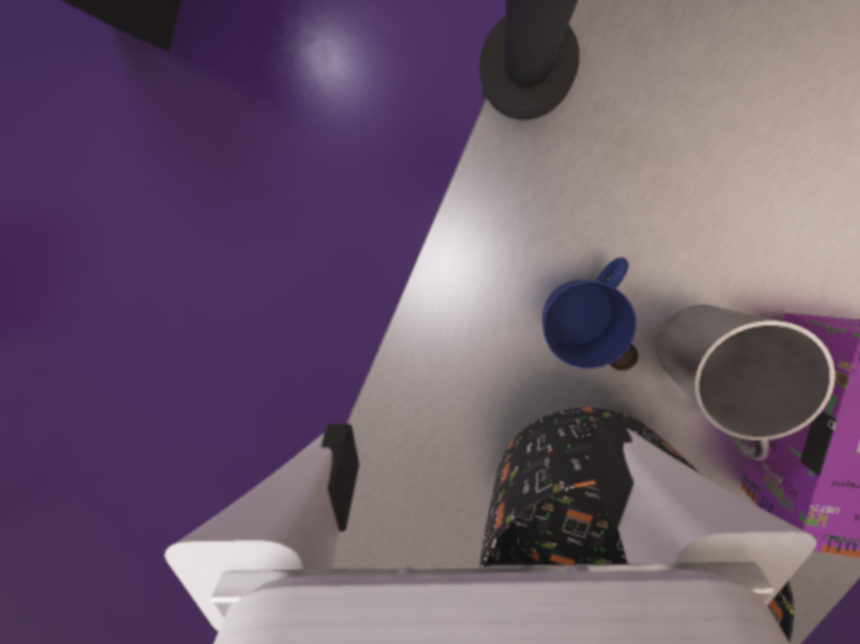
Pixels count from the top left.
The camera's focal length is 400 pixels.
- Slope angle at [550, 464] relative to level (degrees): 85
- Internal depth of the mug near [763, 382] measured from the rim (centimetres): 9.8
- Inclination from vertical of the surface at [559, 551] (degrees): 90
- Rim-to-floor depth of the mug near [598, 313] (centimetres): 5.6
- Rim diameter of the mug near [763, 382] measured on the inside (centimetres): 9.2
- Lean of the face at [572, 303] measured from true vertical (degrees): 90
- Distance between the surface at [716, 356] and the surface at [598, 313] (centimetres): 12.6
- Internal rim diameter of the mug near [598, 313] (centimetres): 7.8
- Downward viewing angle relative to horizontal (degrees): 74
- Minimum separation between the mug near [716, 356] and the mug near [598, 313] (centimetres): 4.2
